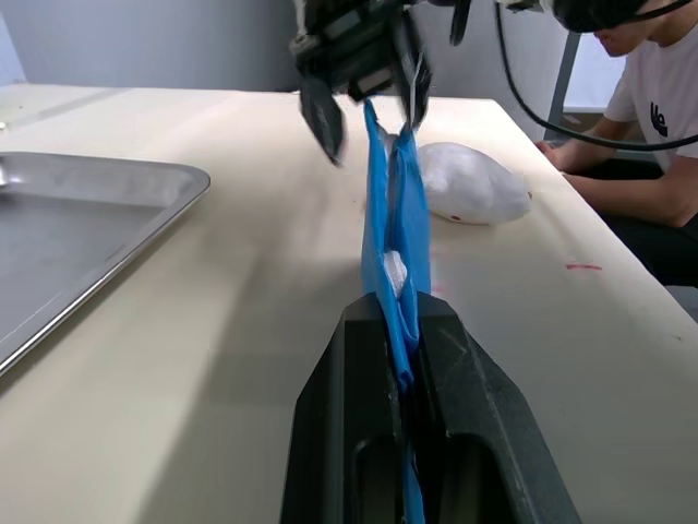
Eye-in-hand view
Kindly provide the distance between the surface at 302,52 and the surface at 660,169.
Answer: About 968 millimeters, straight-line.
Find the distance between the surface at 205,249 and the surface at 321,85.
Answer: Close to 115 millimeters.
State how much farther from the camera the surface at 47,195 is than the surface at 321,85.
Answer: Close to 105 millimeters.
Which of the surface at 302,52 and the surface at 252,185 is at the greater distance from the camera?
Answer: The surface at 252,185 lies farther out.
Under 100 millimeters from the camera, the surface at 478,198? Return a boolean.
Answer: False
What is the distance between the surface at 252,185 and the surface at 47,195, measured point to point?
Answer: About 156 millimeters apart.
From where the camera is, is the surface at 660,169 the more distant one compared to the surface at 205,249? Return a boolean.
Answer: True
